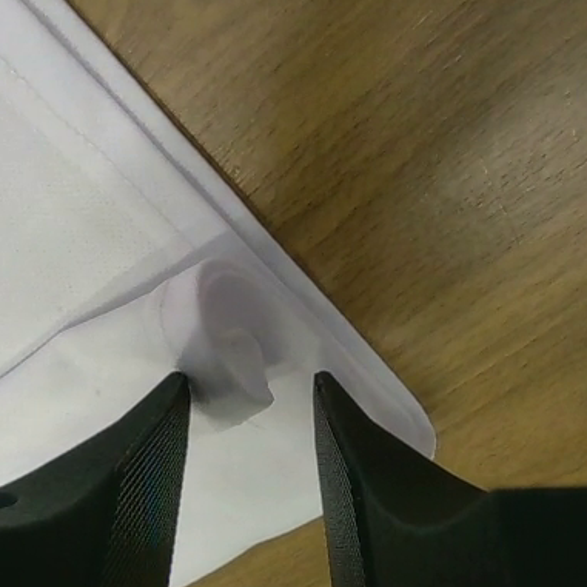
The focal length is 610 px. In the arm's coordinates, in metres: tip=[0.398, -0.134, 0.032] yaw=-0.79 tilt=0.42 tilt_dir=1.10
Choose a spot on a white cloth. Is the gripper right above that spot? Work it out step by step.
White cloth: at (230, 341)
Where the gripper would land: (248, 381)
Offset right in the picture ≈ -0.006 m
Offset up in the picture ≈ 0.008 m
Picture right, in the arm's axes = (cos(yaw), sin(yaw)) = (cos(-0.79), sin(-0.79)) = (0.704, -0.710)
Picture up, in the arm's axes = (-sin(yaw), cos(yaw)) = (0.710, 0.704)
Move = offset right × picture right + offset up × picture up = -0.006 × (0.704, -0.710) + 0.008 × (0.710, 0.704) = (0.001, 0.010) m
Goal = tip + move = (0.398, -0.134) + (0.001, 0.010) = (0.399, -0.124) m
Distance to move = √(0.001² + 0.010²) = 0.010 m
Lined up (within 0.02 m)? 0.010 < 0.02, so yes
